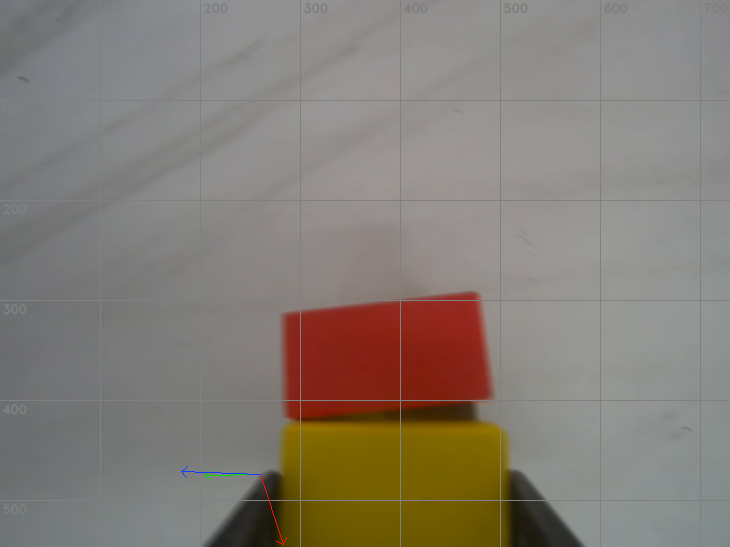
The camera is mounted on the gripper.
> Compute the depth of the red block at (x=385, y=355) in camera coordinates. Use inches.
From the viewpoint of this photo, the red block at (x=385, y=355) is 4 inches away.
